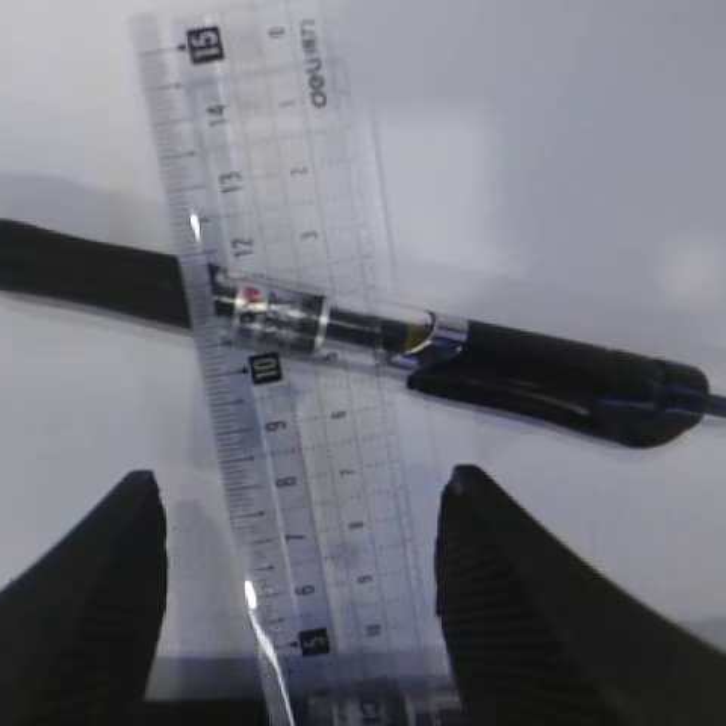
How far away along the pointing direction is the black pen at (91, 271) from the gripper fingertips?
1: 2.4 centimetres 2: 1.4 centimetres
2
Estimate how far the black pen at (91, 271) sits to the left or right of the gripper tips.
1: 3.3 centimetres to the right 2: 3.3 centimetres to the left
2
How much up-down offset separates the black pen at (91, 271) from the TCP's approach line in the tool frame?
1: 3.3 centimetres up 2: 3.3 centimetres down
1
